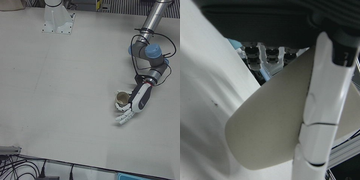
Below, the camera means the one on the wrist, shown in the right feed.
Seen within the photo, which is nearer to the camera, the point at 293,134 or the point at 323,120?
the point at 323,120

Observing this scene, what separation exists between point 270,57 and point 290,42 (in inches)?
3.77

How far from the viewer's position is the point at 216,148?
0.516 ft

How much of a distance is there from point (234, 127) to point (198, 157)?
0.115 ft

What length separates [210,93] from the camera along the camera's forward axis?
206 mm

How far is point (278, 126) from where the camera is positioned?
113mm

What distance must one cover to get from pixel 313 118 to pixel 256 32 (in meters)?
0.051

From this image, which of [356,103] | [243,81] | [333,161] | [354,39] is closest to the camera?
[354,39]

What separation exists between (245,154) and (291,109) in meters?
0.052

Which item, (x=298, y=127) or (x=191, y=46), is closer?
(x=298, y=127)

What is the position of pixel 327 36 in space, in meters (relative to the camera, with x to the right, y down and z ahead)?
(0.025, -0.023, 0.074)

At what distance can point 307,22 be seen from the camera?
0.261 ft

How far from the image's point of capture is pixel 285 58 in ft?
0.588

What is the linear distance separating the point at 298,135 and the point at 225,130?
6.0cm

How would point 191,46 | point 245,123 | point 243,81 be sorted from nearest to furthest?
1. point 245,123
2. point 191,46
3. point 243,81

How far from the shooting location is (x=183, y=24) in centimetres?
24.3

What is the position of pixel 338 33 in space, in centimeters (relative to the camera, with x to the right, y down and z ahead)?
(2.8, -2.3, 7.0)

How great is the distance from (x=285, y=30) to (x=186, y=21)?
233mm

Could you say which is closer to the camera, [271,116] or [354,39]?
[354,39]

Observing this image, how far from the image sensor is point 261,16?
3.06 inches

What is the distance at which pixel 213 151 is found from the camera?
151mm

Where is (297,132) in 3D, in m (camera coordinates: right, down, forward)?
(0.018, 0.027, 0.112)

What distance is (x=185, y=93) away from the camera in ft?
0.523
